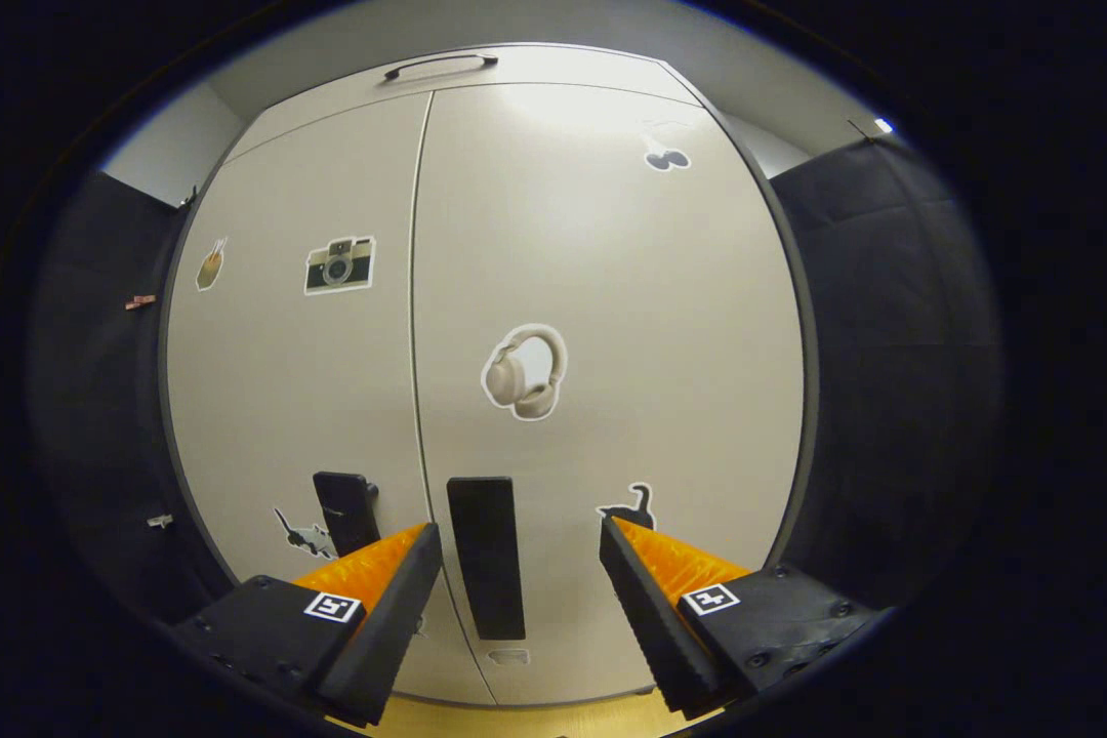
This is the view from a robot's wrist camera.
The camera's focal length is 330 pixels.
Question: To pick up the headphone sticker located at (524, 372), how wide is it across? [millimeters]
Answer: 41 mm

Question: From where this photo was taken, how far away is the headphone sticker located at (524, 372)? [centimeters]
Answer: 16.7 cm

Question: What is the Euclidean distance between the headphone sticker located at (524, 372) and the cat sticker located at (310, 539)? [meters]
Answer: 0.206 m

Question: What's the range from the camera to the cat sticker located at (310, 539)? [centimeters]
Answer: 17.6 cm

